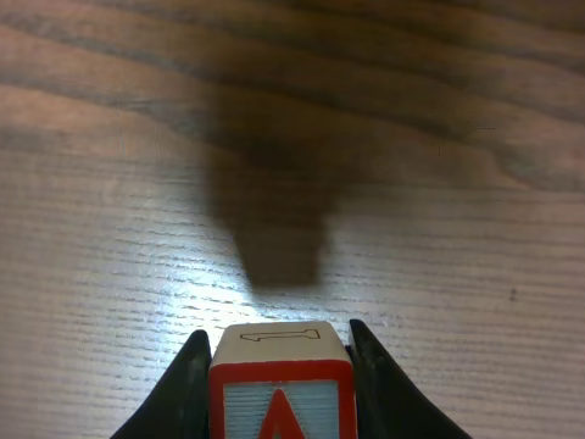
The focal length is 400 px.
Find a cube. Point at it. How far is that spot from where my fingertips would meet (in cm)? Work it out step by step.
Where the fingertips would meet: pixel (267, 363), depth: about 9.5 cm
Cube: pixel (280, 370), depth: about 7.3 cm
Ahead = object depth - fingertip depth = 7.3 - 9.5 = -2.2 cm
Right of the fingertips: about 0.3 cm
Down from the fingertips: about -0.7 cm
Distance = sqrt(ahead^2 + right^2 + down^2) = sqrt((-2.2)^2 + 0.3^2 + (-0.7)^2) = 2.3 cm
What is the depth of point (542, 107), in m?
0.120
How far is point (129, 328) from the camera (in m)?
0.137
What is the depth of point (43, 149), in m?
0.125
